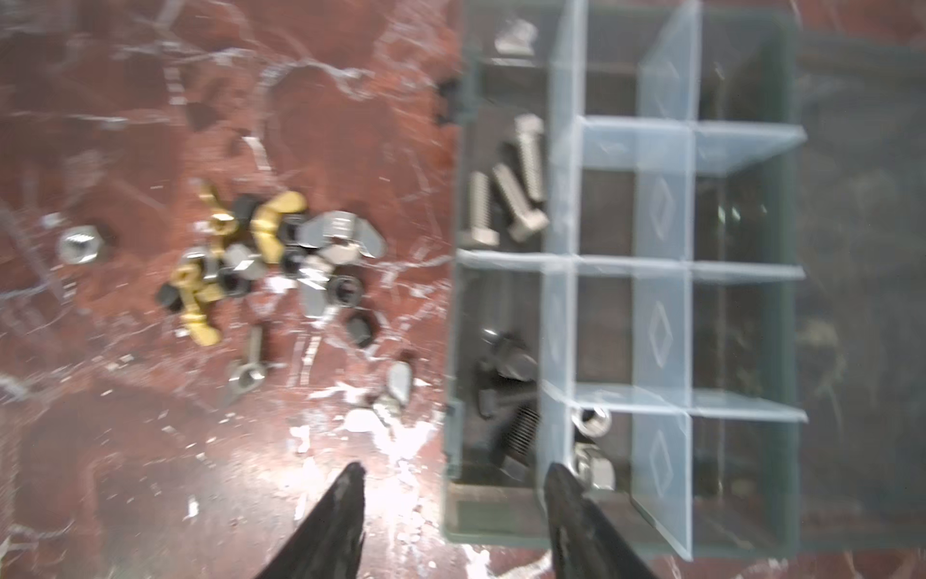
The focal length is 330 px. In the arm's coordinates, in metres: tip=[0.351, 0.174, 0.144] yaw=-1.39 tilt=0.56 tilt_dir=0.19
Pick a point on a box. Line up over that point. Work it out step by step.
Box: pixel (751, 531)
Going straight down, the gripper lands at: (457, 404)
Gap right in the image ≈ 0.178 m
Gap up in the image ≈ -0.073 m
Image right, in the arm's axes = (cos(yaw), sin(yaw)) = (cos(-1.39), sin(-1.39)) = (0.180, -0.984)
Image up, in the arm's axes = (-sin(yaw), cos(yaw)) = (0.984, 0.180)
Move = gap right * image right + gap up * image up = 0.178 * (0.180, -0.984) + (-0.073) * (0.984, 0.180) = (-0.040, -0.188) m
New position = tip + move = (0.351, 0.174) + (-0.040, -0.188) = (0.311, -0.014) m
Distance to move = sqrt((-0.040)^2 + (-0.188)^2) = 0.192 m
Already lined up (within 0.02 m)? 0.192 >= 0.02, so no
